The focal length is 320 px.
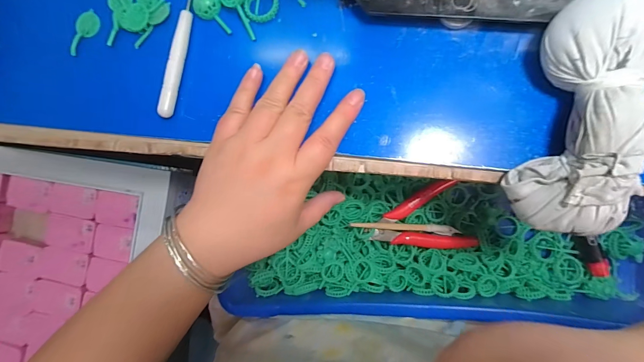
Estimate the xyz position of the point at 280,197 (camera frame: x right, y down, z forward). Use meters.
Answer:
(-0.028, 0.011, 0.211)

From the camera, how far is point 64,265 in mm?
441

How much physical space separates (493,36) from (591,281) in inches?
10.26

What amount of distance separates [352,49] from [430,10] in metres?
0.056

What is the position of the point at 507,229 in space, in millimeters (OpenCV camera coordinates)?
(196, 52, 334)

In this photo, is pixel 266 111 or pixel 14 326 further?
pixel 14 326

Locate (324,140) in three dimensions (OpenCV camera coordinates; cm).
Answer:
(0.2, -2.7, 21.3)

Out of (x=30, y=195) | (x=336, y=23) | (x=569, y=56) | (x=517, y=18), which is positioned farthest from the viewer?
(x=30, y=195)

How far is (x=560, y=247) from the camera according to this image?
1.031ft

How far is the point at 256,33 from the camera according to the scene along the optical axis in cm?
23.8

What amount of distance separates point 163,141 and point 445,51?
0.219 m

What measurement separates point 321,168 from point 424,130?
76 millimetres

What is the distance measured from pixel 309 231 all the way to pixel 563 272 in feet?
0.845

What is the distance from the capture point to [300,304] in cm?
33.4

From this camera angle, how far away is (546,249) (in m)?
0.324

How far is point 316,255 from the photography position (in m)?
0.336

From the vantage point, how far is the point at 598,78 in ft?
0.585

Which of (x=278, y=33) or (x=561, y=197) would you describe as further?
(x=278, y=33)

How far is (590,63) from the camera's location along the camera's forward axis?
0.176 metres

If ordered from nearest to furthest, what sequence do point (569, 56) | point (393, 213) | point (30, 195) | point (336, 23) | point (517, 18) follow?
1. point (569, 56)
2. point (517, 18)
3. point (336, 23)
4. point (393, 213)
5. point (30, 195)

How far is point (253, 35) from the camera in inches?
9.36

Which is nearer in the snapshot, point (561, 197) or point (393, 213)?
point (561, 197)

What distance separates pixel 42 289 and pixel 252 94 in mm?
466
